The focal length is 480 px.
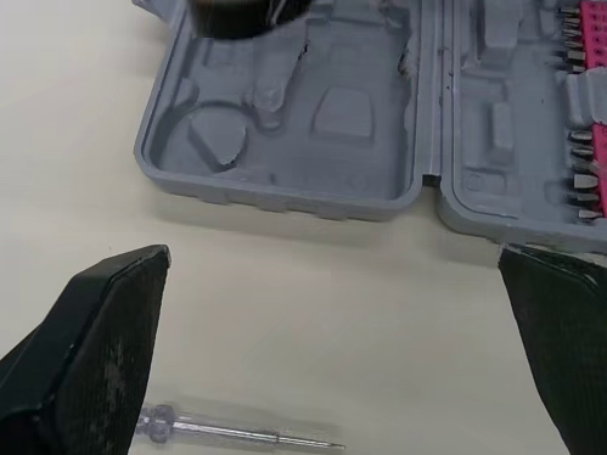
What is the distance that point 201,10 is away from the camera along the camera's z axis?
0.466 ft

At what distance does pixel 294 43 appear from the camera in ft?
0.771

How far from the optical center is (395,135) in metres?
0.217

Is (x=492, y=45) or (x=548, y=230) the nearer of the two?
(x=548, y=230)

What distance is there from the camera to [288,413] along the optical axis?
0.588 ft

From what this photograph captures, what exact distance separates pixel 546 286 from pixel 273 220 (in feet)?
0.439

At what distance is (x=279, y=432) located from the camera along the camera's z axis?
0.177 metres

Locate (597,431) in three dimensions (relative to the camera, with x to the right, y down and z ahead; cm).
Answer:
(4.3, 3.0, 7.1)

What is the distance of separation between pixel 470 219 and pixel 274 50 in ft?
0.406

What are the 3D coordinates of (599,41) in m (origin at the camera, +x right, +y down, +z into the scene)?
(0.143, -0.090, 0.230)

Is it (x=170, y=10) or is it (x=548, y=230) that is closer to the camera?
(x=548, y=230)

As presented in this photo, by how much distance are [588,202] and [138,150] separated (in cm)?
19.2

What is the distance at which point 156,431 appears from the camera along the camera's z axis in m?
0.173

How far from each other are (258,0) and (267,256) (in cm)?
10.0

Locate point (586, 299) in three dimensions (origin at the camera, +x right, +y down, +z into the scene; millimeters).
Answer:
(43, 11, 73)

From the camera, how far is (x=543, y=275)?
86 millimetres

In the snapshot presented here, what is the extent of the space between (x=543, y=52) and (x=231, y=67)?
15.5 cm

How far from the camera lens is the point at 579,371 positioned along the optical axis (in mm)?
75

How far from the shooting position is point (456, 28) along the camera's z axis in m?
0.232

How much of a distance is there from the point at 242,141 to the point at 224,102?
0.024 metres

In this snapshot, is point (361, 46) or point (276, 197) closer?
point (276, 197)
